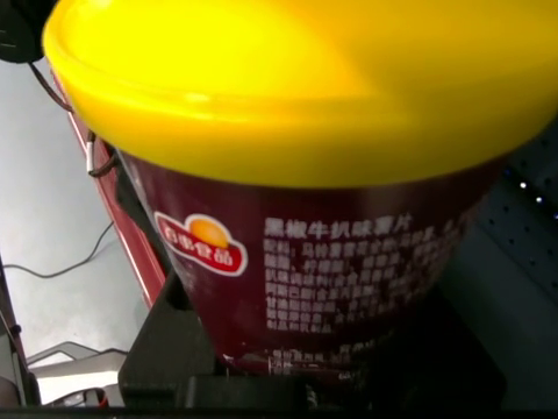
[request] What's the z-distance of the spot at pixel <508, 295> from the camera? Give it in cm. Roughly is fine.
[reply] It's roughly 38cm from the lens.
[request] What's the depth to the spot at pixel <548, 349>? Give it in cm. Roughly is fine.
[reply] I'd say 35cm.
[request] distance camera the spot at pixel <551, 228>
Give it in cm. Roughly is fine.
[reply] 35cm.
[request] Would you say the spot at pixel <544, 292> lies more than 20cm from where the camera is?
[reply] Yes
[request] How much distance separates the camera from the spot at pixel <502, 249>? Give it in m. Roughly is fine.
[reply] 0.39m, roughly.
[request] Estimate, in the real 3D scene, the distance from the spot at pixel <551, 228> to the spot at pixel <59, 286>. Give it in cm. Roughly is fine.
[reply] The distance is about 133cm.
